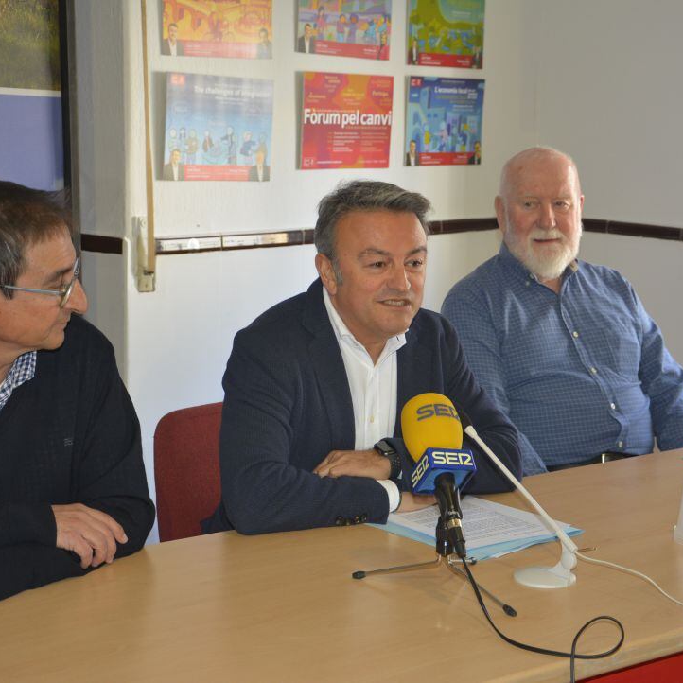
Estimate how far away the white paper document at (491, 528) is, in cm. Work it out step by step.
Endpoints: (378, 525), (581, 532)
True size ≈ 38.4 cm
Apparent size = √((581 - 378)² + (532 - 525)²) = 203 px
Focal length ≈ 1040 px
Distance from the camera = focal length × true size / apparent size = 1040 × 38.4 / 203 = 196.7 cm
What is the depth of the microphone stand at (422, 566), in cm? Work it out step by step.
Endpoints: (351, 574), (517, 613)
True size ≈ 28.4 cm
Apparent size = √((517 - 351)² + (613 - 574)²) = 171 px
Distance from the camera = focal length × true size / apparent size = 1040 × 28.4 / 171 = 172.7 cm
